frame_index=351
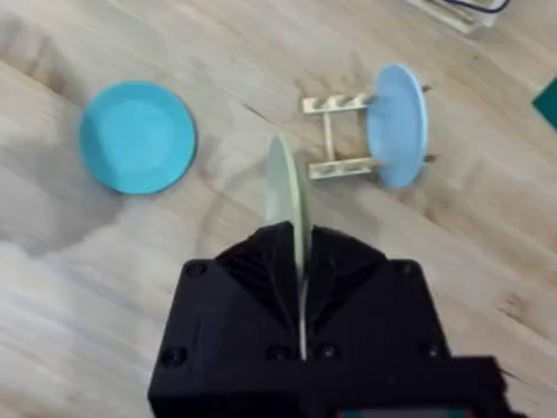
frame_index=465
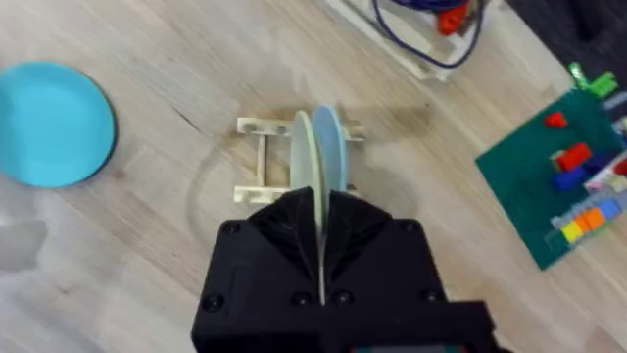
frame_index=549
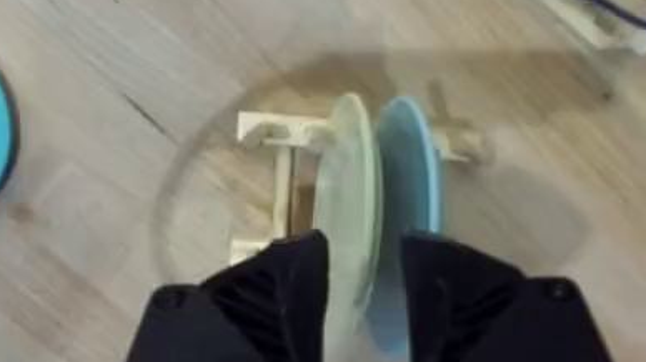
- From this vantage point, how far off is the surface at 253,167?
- Depth: 33.0 cm.
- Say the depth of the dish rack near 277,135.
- 31.2 cm from the camera.
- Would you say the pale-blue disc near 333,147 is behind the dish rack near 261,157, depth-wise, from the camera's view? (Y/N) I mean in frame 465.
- N
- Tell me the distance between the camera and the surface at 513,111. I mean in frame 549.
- Somewhere near 32.7 cm.
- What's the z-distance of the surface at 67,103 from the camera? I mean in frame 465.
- About 33.1 cm.
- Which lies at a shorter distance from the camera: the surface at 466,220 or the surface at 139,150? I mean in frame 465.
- The closer one is the surface at 139,150.
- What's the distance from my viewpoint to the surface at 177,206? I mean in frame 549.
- 33.3 cm, roughly.
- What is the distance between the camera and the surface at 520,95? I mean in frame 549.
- It's about 32.5 cm away.
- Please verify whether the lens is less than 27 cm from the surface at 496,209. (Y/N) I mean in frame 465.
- N
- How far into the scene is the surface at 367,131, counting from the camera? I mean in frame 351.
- The depth is 45.1 cm.
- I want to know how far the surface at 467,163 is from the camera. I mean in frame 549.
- Maybe 33.0 cm.
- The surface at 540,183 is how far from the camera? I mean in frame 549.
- Close to 33.3 cm.
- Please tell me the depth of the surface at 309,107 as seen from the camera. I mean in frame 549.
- I'd estimate 32.5 cm.
